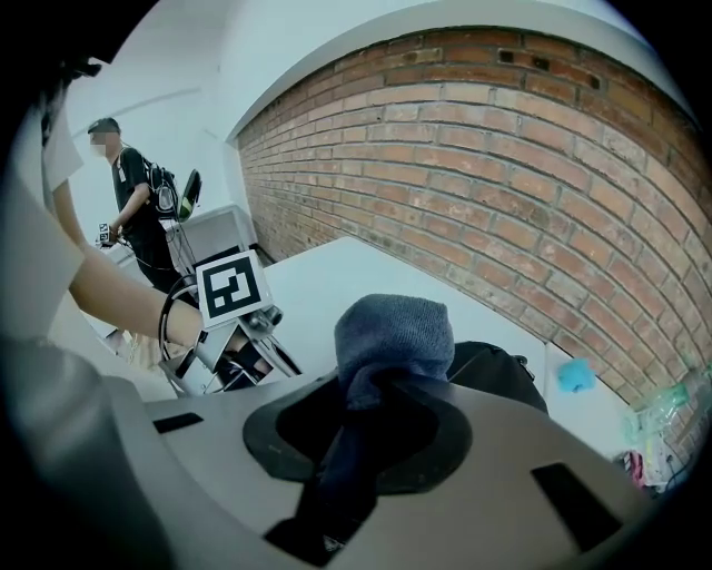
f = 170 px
**Estimate depth: the dark blue cloth at <392, 332>. Answer in inches.**
3.6

**Work out how far point <510, 303> is from the camera's viewpoint. Answer in inches.**
14.5

**Point <223, 218> — depth (inches)?**
64.0

**What distance separates point <338, 292> from the camera (inches)?**
17.7

**At what distance from the camera does point <322, 199> appear (inches)?**
29.5

**Work out which of point <438, 207> and point <388, 316> is closer to the camera.**
point <388, 316>

